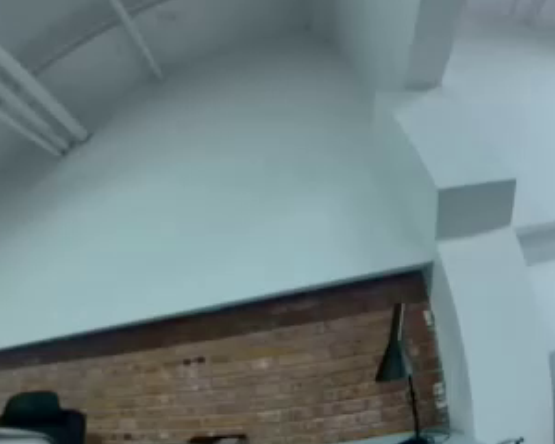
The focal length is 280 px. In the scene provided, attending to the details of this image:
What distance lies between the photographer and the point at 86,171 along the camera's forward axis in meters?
1.495

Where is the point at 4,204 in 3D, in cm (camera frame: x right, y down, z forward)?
(-197.6, -29.7, 148.8)

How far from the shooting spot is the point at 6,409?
25.42 inches

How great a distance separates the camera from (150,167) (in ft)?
4.726

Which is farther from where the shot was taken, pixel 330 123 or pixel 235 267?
pixel 330 123

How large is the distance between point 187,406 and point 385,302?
0.992m

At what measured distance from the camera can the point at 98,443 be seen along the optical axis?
0.889 meters

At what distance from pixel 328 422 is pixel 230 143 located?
1.375 metres

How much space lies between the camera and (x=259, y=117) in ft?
4.993

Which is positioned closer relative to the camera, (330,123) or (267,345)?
(267,345)

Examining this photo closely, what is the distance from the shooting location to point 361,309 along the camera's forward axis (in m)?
1.194

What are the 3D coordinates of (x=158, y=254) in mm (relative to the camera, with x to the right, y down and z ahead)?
(-544, 133, 1210)

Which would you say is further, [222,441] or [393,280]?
[393,280]

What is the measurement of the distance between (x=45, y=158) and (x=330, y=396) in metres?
2.338

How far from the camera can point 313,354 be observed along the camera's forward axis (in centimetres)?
111.3

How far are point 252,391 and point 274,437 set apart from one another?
8.76 inches

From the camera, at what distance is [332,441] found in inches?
37.20

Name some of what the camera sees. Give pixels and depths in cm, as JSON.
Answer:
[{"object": "desk lamp", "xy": [393, 363], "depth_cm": 84.7}]
